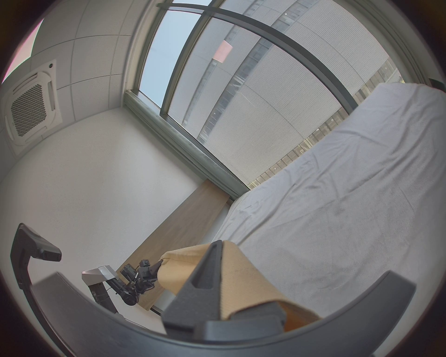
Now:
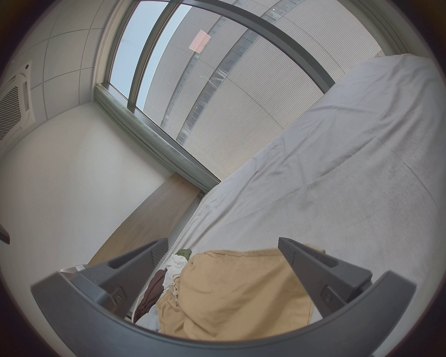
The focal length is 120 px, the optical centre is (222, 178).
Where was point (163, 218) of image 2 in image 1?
[198, 221]
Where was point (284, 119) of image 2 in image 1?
[311, 134]
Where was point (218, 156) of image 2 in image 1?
[248, 165]
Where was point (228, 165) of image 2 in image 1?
[258, 174]
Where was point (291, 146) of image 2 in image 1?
[324, 164]
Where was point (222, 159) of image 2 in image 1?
[253, 168]
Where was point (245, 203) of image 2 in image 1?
[288, 210]
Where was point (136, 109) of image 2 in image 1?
[168, 117]
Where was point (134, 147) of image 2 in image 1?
[167, 153]
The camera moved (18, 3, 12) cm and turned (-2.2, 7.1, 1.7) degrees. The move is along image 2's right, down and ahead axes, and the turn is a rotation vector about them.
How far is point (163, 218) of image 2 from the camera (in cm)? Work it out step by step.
Same point in image 1: (198, 221)
Lens distortion: too large to triangulate
Depth by eye ≈ 105.8 cm
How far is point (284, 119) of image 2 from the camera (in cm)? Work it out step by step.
Same point in image 1: (311, 134)
Lens distortion: too large to triangulate
Depth by eye ≈ 87.2 cm
